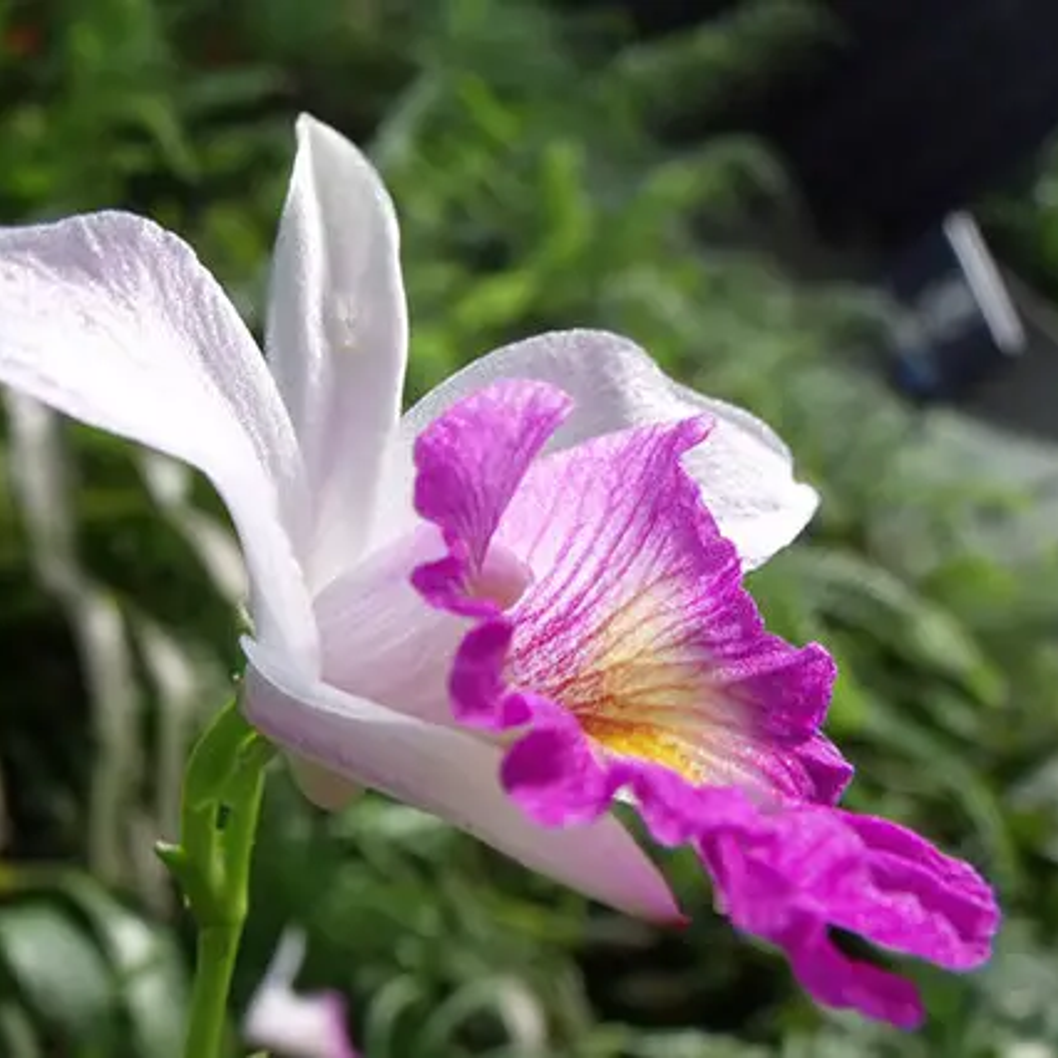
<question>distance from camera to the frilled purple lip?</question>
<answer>7.3 inches</answer>
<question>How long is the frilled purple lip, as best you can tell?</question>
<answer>2.0 inches</answer>
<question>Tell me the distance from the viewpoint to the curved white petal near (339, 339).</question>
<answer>7.6 inches</answer>
